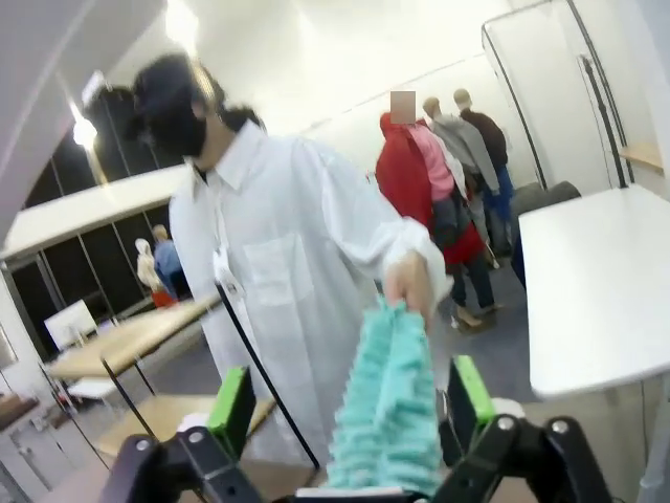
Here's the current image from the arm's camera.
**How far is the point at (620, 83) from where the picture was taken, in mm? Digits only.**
2283

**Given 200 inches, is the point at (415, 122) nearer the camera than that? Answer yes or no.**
yes

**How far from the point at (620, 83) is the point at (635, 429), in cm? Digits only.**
280.6

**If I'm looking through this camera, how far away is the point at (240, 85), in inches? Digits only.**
230.3

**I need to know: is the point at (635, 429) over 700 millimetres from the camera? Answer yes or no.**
yes

